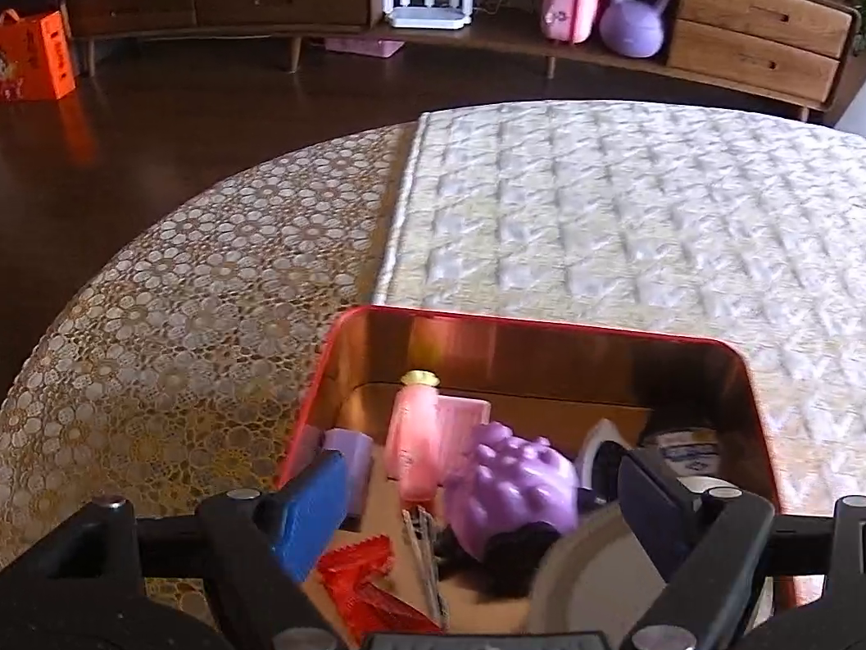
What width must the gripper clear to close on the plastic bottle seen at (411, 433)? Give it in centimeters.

2.2 cm

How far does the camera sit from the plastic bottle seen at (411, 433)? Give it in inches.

10.1 in

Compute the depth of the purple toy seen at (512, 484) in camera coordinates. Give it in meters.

0.213 m

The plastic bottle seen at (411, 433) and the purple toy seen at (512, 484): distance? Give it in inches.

2.4 in

